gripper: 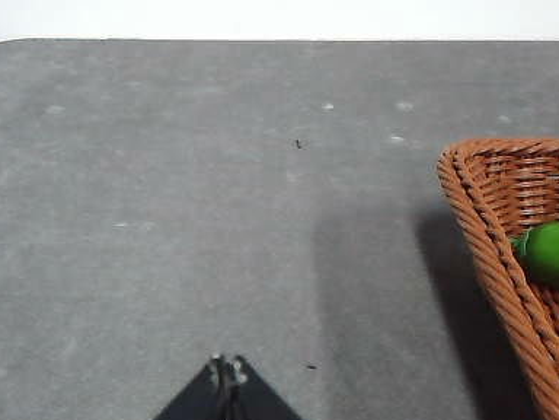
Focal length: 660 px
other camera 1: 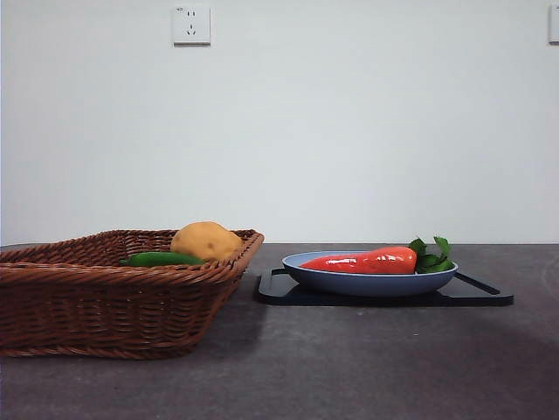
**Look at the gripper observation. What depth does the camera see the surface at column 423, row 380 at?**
About 29.9 centimeters

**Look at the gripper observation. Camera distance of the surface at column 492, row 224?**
About 29.1 centimeters

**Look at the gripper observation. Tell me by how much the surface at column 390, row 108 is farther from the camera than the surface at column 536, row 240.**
About 24.7 centimeters

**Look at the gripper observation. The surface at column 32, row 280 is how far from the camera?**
About 35.0 centimeters

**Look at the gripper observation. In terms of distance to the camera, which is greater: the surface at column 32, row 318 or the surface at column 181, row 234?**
The surface at column 181, row 234

